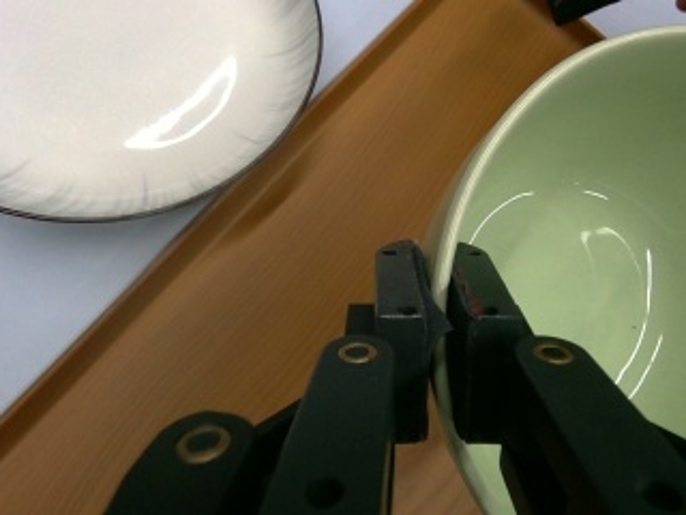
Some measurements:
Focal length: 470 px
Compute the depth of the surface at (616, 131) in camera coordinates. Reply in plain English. From where the picture was taken, the surface at (616, 131) is about 0.140 m away.
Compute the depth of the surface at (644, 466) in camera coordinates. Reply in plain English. From where the picture was taken, the surface at (644, 466) is about 0.047 m away.
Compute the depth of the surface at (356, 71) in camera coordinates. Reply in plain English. From where the picture was taken, the surface at (356, 71) is about 0.234 m away.
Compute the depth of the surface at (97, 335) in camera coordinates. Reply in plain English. From where the picture was taken, the surface at (97, 335) is about 0.188 m away.
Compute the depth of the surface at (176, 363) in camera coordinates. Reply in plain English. From where the picture was taken, the surface at (176, 363) is about 0.195 m away.
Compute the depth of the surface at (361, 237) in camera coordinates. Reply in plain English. From where the picture was taken, the surface at (361, 237) is about 0.220 m away.
